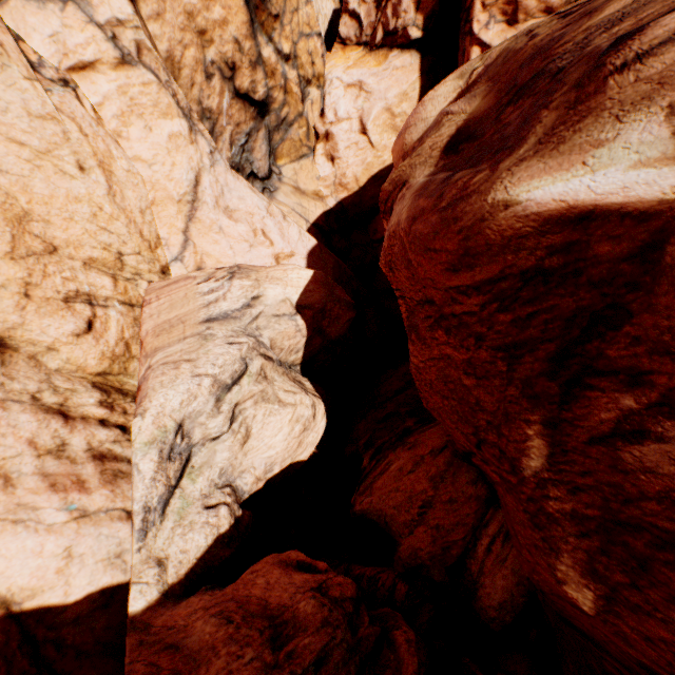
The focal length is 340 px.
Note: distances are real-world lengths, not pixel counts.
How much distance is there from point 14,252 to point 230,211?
310 inches

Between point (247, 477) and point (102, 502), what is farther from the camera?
point (247, 477)

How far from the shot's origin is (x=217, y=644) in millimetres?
5738

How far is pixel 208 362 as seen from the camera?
9164 millimetres

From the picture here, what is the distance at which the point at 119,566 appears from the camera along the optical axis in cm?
742

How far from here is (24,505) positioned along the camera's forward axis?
23.0ft

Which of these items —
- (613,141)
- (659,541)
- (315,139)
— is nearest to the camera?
(613,141)

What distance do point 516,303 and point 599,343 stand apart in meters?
1.12

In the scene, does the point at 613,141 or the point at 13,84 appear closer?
the point at 613,141

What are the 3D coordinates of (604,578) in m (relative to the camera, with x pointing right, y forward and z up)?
(3.70, 4.67, -3.34)

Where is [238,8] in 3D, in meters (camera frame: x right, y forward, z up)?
(-4.75, 16.27, 15.83)

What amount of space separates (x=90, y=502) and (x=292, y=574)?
4.98m

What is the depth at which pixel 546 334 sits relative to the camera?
177 inches

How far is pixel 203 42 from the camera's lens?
1570 cm

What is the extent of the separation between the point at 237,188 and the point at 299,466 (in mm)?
12426

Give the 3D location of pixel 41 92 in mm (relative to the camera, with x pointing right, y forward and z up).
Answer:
(-8793, 10031, 7288)

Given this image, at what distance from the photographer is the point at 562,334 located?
4.33 meters

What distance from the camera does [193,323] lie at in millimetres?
10078

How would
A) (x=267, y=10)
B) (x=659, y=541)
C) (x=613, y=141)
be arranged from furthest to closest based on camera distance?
(x=267, y=10) > (x=659, y=541) > (x=613, y=141)

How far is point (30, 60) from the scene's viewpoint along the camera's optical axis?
10906 millimetres

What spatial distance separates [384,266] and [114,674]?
10465mm

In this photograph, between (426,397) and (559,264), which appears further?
(426,397)

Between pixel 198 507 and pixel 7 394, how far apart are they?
5134mm
